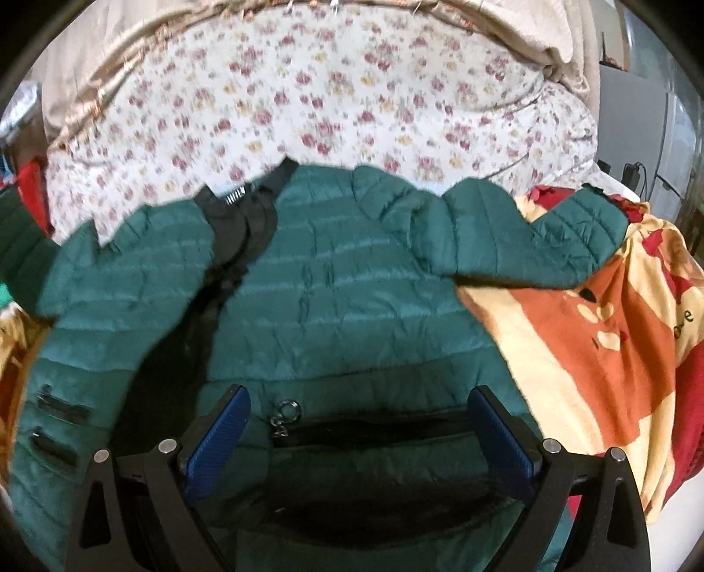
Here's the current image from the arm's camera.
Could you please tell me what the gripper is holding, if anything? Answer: The gripper does not appear to be holding anything, as its fingers are open.
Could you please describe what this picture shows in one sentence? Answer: A green quilted jacket with black trim is spread out over a colourful blanket, with a floral cloth behind it and two gripper fingers in the foreground.
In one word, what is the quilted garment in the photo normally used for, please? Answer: Warmth
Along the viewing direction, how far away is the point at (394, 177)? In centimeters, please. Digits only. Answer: 33.5
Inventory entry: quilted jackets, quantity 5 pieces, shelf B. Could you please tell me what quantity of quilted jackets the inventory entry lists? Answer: The entry lists 5 pieces.
